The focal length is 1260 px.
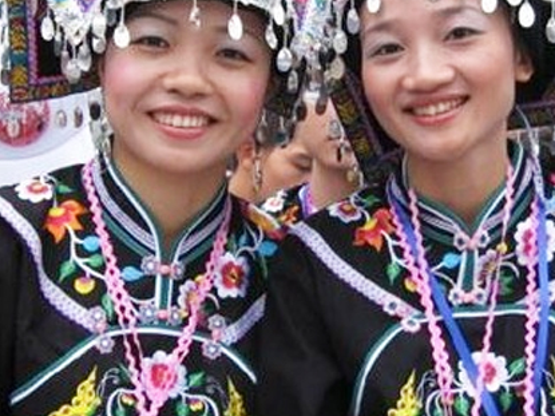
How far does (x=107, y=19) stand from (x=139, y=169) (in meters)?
0.30

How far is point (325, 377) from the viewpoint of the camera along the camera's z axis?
2.27m

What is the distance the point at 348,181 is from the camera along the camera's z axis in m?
3.88

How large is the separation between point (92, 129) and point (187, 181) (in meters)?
0.31

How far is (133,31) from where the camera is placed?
7.75 ft

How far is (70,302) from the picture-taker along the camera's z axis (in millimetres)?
2341

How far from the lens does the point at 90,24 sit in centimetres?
238

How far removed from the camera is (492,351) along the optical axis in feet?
7.45

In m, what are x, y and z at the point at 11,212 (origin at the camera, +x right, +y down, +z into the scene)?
(-0.50, 0.01, 2.38)

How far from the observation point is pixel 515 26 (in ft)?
7.89

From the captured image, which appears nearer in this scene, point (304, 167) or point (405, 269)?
point (405, 269)

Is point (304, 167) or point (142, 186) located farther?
point (304, 167)

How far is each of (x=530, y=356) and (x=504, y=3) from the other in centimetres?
66

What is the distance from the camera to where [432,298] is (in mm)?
2315

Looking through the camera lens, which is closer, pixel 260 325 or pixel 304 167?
pixel 260 325

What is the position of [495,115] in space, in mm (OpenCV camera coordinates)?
(408, -173, 2348)

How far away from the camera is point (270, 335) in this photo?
2.36m

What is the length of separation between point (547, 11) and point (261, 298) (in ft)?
2.59

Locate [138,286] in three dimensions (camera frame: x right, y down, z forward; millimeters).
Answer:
(-262, 149, 2384)

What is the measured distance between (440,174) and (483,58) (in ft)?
0.84

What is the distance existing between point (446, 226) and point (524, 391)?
361 mm
